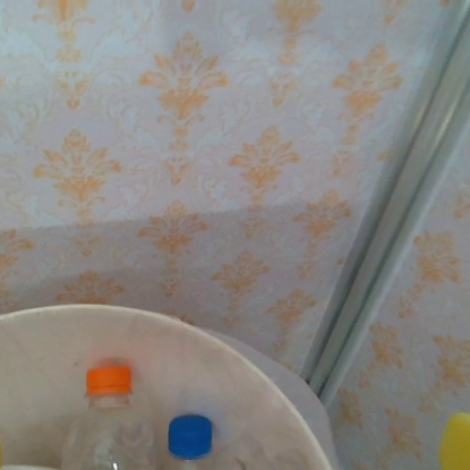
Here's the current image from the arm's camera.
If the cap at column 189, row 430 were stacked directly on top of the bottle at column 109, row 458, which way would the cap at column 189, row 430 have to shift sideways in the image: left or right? Left
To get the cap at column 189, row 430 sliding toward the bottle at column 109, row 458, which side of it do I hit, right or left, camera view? Right
